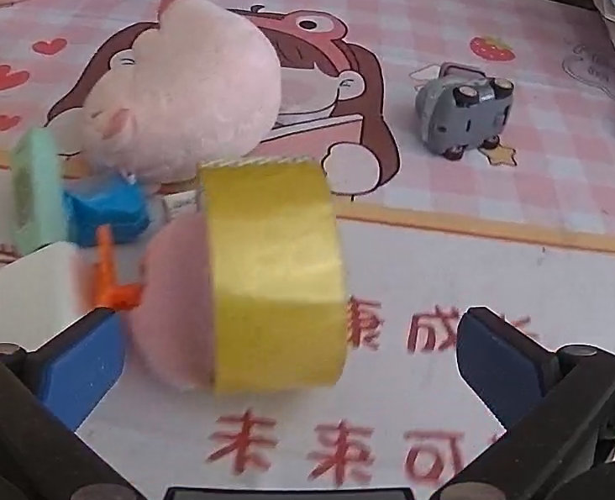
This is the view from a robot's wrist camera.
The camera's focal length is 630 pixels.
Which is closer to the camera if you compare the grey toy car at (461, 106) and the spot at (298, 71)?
grey toy car at (461, 106)
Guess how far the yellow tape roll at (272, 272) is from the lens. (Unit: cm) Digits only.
19.2
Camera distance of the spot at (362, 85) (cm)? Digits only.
40.0
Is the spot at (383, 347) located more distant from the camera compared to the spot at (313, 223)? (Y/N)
Y
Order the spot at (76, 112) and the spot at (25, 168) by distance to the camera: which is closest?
spot at (25, 168)
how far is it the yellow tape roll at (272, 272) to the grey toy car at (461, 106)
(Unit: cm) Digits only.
18.9
